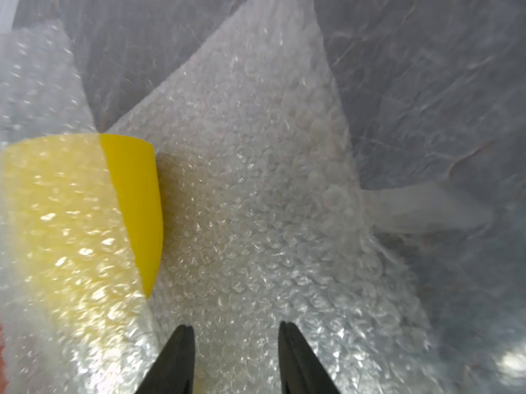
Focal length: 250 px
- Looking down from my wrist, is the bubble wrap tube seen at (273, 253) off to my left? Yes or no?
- no
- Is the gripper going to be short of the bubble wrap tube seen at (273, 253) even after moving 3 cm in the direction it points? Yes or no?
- yes
